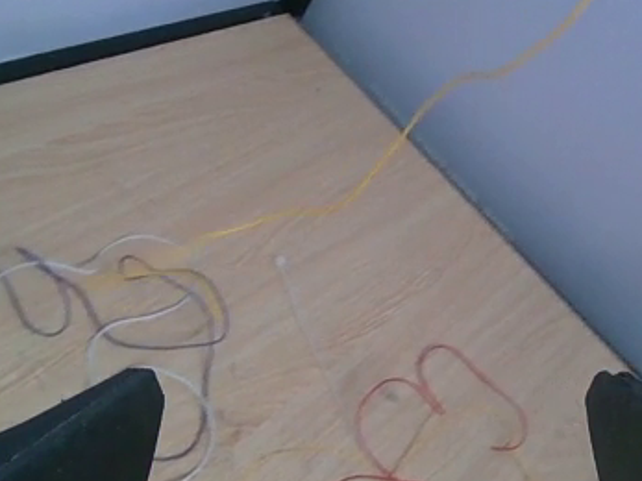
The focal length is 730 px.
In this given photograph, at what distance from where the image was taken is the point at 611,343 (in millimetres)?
914

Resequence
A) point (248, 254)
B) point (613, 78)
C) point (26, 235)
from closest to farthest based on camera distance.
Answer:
point (26, 235)
point (248, 254)
point (613, 78)

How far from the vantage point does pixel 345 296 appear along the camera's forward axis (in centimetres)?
69.3

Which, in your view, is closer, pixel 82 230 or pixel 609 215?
pixel 82 230

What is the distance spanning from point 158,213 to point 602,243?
0.536 metres

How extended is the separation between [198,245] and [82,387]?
6.89 inches

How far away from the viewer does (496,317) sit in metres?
0.774

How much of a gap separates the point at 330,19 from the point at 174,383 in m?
0.601

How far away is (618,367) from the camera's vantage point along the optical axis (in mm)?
824

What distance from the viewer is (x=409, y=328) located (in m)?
0.707

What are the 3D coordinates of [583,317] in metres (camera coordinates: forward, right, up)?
(0.921, 0.343, -0.100)

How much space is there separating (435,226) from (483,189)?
0.159 metres

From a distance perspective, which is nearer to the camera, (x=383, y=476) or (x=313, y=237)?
(x=383, y=476)

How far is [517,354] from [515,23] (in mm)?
377

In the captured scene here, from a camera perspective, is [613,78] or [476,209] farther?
[476,209]

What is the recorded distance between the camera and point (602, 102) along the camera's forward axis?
2.650 feet

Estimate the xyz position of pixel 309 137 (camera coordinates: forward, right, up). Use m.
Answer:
(0.813, -0.011, 0.111)

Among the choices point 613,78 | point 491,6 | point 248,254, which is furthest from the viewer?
point 491,6

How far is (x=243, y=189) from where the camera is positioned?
717 millimetres

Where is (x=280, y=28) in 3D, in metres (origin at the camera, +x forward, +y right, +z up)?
(0.910, -0.048, 0.255)

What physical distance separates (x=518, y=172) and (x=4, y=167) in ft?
1.920

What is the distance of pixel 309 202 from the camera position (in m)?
0.749

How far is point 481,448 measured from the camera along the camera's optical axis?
25.75 inches
